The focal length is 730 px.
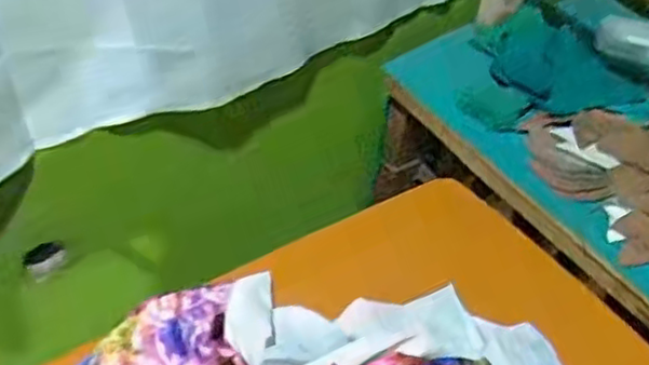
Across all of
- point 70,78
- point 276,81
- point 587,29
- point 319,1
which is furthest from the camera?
point 587,29

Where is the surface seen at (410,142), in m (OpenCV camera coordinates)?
(0.140, -0.066, 1.177)

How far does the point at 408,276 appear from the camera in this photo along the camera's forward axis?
91.2 cm

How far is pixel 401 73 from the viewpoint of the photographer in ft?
3.336

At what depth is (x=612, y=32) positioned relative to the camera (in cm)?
112.3

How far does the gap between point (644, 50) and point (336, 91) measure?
1.534ft

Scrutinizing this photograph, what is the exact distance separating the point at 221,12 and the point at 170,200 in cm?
33.1

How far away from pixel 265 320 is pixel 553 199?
1.448ft

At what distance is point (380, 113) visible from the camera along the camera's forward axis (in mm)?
1143

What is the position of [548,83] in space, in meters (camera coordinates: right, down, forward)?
(0.302, -0.133, 0.971)

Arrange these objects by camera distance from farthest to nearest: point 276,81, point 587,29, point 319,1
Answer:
1. point 587,29
2. point 276,81
3. point 319,1

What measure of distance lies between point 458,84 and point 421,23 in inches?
7.48

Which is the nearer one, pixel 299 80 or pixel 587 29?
pixel 299 80

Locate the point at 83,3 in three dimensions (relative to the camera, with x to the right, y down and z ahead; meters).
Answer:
(-0.250, -0.186, 0.770)

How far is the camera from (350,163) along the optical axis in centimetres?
114.0

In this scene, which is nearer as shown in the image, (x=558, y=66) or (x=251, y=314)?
(x=251, y=314)

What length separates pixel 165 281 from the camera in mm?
1113

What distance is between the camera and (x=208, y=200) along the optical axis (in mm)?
1105

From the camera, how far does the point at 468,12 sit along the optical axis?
1.142 m

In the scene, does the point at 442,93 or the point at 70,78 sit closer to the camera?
the point at 70,78

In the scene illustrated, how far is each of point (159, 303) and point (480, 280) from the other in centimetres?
40.9

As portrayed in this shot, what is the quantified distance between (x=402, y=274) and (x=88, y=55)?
0.452m

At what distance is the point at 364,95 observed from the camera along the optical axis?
1.116m
